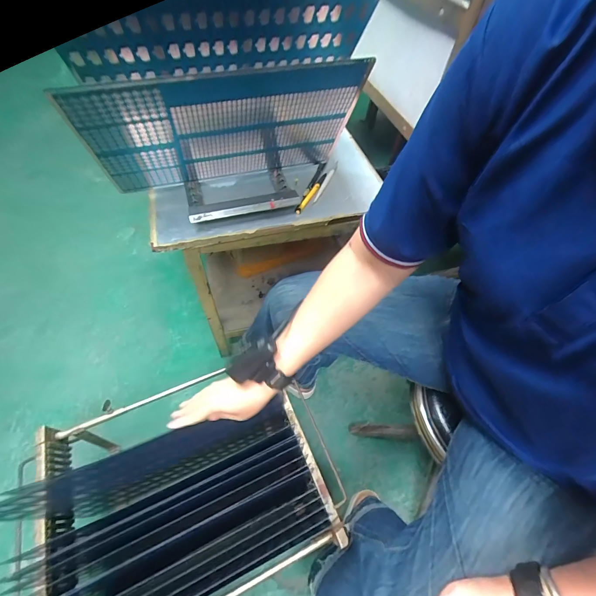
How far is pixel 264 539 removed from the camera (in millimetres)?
590

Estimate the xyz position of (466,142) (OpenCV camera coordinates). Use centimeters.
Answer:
(12.6, -11.6, 23.8)

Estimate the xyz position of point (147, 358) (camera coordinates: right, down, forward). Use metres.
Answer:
(-0.458, 0.184, 0.968)

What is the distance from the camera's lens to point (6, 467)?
2.578 feet

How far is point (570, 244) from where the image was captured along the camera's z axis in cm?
20.2

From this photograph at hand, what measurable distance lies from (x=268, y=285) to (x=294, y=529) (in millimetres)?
593

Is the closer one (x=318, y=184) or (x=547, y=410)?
(x=547, y=410)

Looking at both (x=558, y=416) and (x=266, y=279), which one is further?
(x=266, y=279)

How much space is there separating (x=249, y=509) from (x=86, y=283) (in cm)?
116.4

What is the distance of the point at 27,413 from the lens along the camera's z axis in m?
0.835

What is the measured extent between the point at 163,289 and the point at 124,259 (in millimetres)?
277

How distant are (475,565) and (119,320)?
43.64 inches

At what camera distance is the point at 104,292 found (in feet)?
4.108

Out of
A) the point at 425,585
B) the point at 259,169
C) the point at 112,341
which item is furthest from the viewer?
the point at 112,341

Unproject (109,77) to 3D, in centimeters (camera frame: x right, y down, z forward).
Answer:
(-28.1, -32.8, 47.3)

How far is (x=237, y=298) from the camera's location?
36.73 inches

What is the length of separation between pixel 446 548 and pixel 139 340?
0.941m

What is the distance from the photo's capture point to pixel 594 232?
0.191 m

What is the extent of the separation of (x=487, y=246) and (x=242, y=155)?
1.476 feet

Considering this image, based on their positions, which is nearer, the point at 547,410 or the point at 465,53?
the point at 465,53

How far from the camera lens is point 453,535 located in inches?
15.16

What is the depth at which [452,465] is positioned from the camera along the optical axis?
17.96 inches

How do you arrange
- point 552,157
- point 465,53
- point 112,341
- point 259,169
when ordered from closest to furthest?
point 552,157
point 465,53
point 259,169
point 112,341
